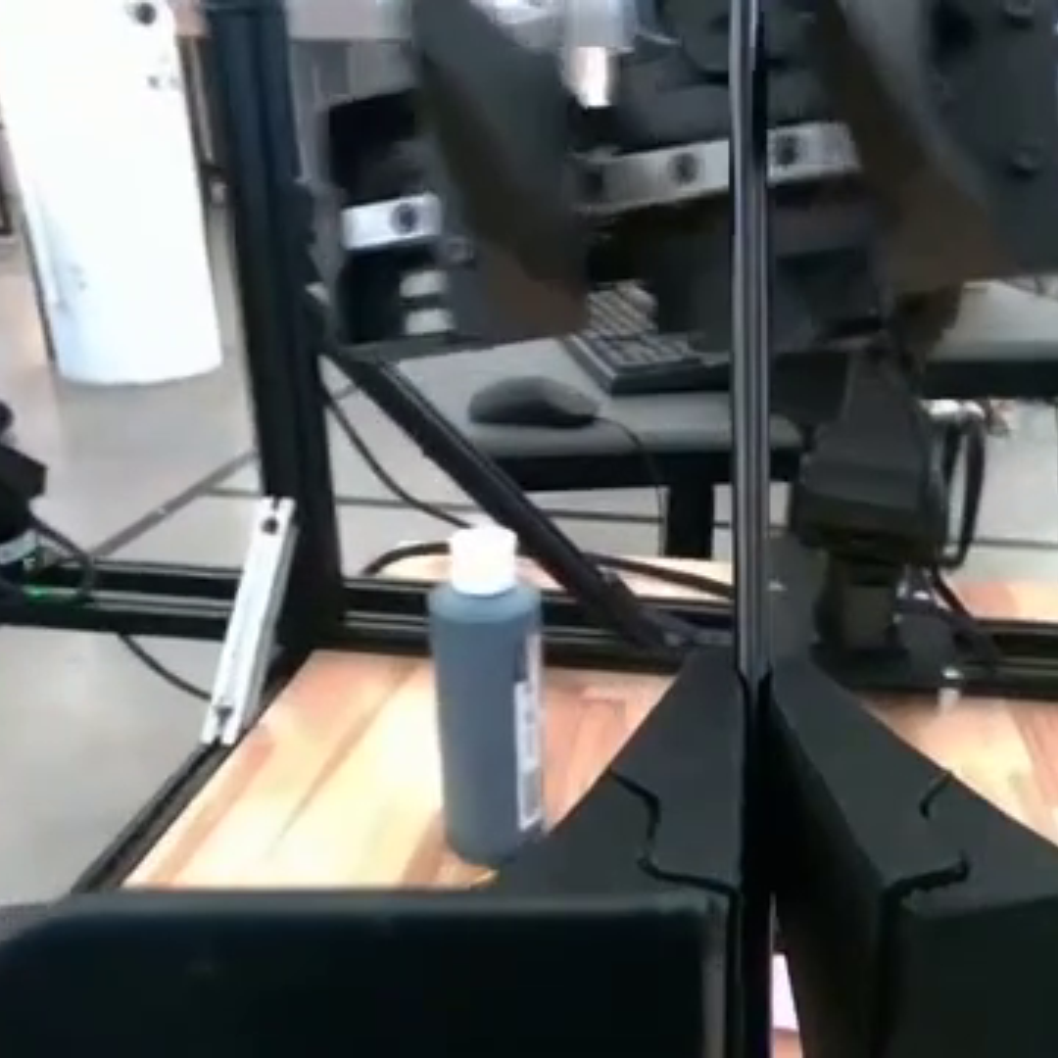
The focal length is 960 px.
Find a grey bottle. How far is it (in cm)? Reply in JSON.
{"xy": [486, 606], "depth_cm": 41.0}
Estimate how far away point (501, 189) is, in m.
0.14
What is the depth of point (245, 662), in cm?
55.5
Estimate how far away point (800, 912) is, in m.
0.08
